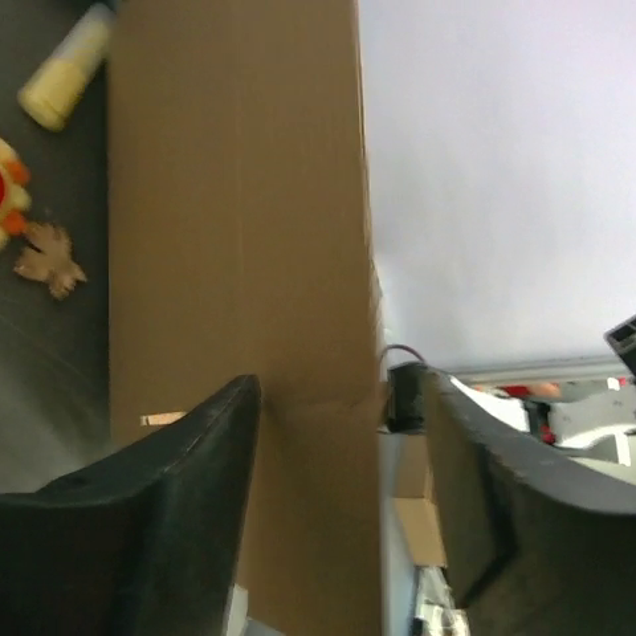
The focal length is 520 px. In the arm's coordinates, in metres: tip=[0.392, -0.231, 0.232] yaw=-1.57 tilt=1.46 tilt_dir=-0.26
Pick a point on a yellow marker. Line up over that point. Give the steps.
Yellow marker: pixel (51, 96)
Going straight down, the gripper lands at: (296, 390)
Offset right in the image ≈ 0.003 m
Offset up in the image ≈ 0.204 m
Image right, in the arm's axes = (cos(yaw), sin(yaw)) = (cos(-1.57), sin(-1.57)) = (0.001, -1.000)
Image up, in the arm's axes = (-sin(yaw), cos(yaw)) = (1.000, 0.001)
Move = offset right · image right + offset up · image up = 0.003 · (0.001, -1.000) + 0.204 · (1.000, 0.001) = (0.204, -0.003) m
New position = tip + move = (0.392, -0.231) + (0.204, -0.003) = (0.596, -0.234) m
Distance to move = √(0.204² + (-0.003)²) = 0.204 m
Lined up already (within 0.02 m)? 0.204 ≥ 0.02, so no
